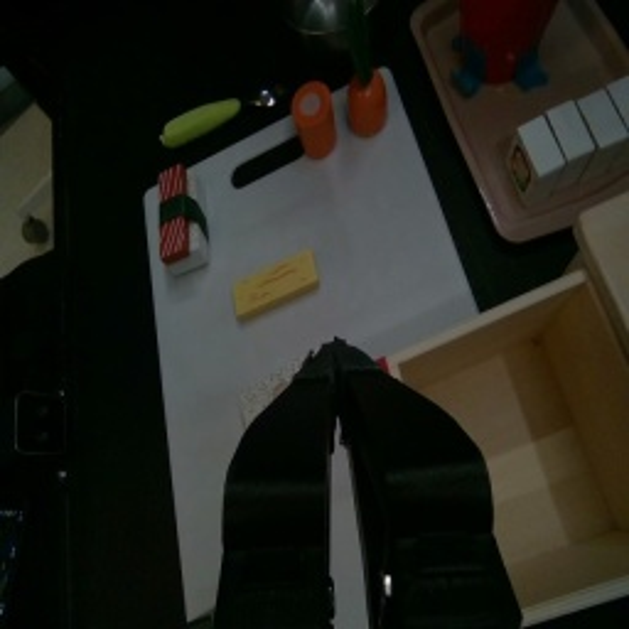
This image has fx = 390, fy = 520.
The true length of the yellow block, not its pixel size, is 7.7cm.
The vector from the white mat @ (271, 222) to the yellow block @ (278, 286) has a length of 6.1cm.
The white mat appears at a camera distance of 37.0cm.
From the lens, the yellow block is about 33.5cm away.
